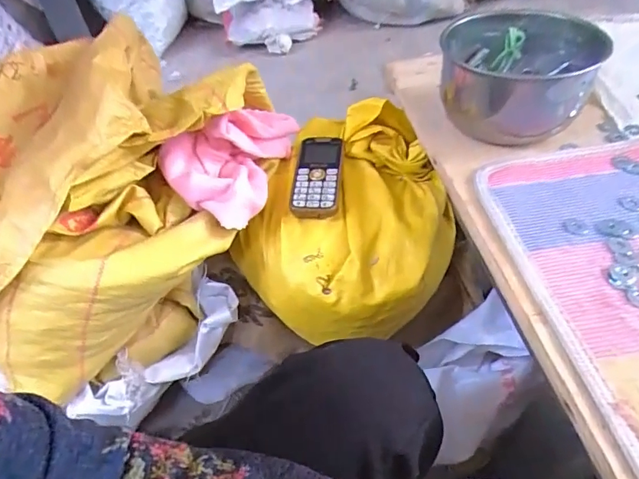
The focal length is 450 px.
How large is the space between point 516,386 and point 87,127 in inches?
22.26

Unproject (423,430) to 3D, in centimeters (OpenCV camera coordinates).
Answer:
(7.8, 14.3, 33.2)

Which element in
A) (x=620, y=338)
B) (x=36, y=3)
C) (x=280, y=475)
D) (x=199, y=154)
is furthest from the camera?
(x=36, y=3)

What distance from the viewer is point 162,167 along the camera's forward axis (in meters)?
0.521

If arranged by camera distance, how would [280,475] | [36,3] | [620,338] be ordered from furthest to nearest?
[36,3] > [620,338] > [280,475]

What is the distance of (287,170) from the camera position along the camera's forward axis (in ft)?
1.945

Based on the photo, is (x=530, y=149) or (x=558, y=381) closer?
(x=558, y=381)

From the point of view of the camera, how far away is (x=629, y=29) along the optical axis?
2.322 ft

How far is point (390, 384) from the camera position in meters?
0.353

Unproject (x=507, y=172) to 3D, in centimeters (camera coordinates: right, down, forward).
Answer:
(19.6, -7.0, 46.4)

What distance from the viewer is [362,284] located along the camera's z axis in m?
0.493

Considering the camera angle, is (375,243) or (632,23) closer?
(375,243)

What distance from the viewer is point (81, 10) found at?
137.7 centimetres

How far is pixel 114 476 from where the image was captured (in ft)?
0.945

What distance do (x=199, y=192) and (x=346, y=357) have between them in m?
0.262

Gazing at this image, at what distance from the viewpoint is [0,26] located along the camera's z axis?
145.0 cm

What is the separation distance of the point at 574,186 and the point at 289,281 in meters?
0.315

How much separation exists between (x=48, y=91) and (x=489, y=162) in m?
0.551

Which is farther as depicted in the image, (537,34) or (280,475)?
(537,34)

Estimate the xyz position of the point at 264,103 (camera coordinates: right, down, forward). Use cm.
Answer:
(-7.3, -18.1, 59.3)

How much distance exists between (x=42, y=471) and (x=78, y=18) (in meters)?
1.529

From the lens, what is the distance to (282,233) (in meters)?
0.529

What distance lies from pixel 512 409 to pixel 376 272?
248mm
